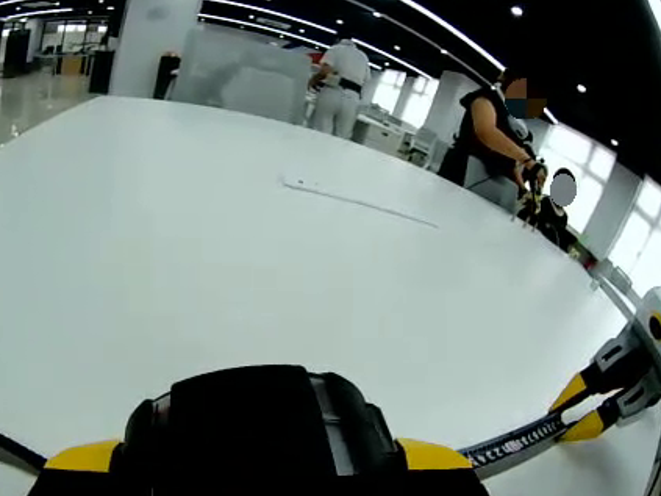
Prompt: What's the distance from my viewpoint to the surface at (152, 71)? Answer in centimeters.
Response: 377.6 cm

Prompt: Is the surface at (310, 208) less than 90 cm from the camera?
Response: yes

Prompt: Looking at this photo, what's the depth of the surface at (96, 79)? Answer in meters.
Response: 3.636 m

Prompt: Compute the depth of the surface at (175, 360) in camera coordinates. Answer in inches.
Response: 6.6 in

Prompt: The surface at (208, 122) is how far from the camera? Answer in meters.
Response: 0.730 m

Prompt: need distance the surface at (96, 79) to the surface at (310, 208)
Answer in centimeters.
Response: 536.8 cm

